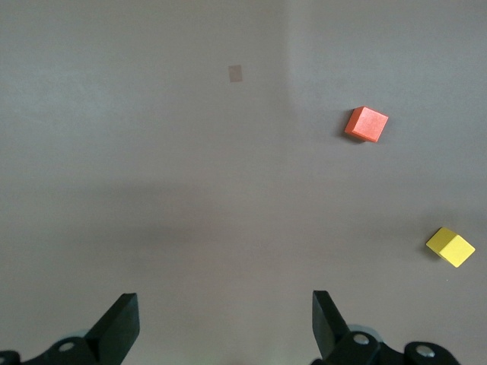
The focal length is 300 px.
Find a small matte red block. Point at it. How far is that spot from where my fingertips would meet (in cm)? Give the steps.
Where the fingertips would meet: at (227, 297), depth ≈ 16.4 cm
Small matte red block: at (366, 125), depth ≈ 51.9 cm
Forward = object depth - fingertip depth = 51.9 - 16.4 = 35.5 cm
Right of the fingertips ≈ 22.3 cm
Down from the fingertips ≈ -17.0 cm
Total distance = √(forward² + right² + down²) = √(35.5² + 22.3² + (-17.0)²) = 45.2 cm
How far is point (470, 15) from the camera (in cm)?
52.1
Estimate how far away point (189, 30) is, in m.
0.532
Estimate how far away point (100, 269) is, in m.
0.624
